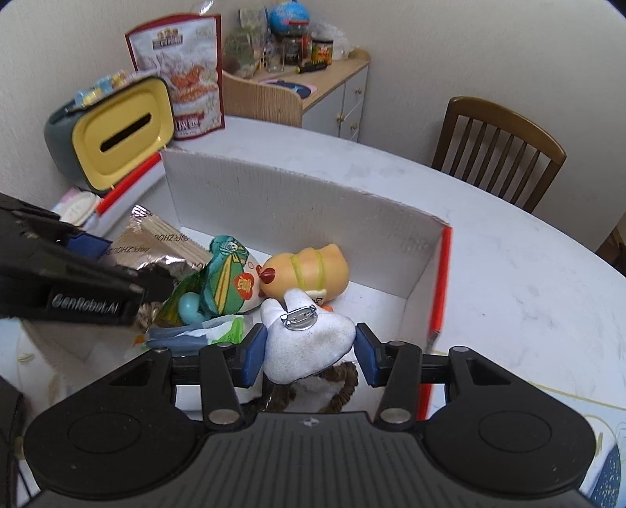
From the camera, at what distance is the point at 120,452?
0.036 m

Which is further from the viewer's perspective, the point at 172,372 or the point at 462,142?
the point at 462,142

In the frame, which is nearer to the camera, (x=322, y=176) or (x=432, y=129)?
(x=322, y=176)

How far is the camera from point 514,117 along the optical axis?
704 mm

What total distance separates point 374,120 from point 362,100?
4.25 inches

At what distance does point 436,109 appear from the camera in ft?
2.915

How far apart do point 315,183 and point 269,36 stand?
2.625ft

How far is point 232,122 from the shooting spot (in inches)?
21.03

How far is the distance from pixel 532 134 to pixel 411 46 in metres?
0.525

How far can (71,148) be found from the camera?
0.279 meters

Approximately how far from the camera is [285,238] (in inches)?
12.02

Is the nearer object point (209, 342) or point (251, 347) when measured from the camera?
point (251, 347)

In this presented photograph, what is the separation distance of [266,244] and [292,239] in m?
0.037

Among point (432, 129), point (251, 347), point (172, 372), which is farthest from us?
point (432, 129)

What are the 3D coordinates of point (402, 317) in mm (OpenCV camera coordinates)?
(99, 64, 278)

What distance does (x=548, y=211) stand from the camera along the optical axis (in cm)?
89.2

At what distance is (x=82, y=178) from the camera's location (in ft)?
1.073

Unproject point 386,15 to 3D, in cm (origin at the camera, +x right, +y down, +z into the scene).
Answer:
(28.5, -84.0, 71.4)

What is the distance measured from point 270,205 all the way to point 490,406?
259 mm

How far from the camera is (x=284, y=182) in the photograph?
0.256 meters

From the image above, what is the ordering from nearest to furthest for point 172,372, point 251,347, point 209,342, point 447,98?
point 172,372 < point 251,347 < point 209,342 < point 447,98

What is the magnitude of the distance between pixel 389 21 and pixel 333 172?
800mm

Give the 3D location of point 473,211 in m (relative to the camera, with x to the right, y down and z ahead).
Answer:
(0.262, -0.068, 0.388)
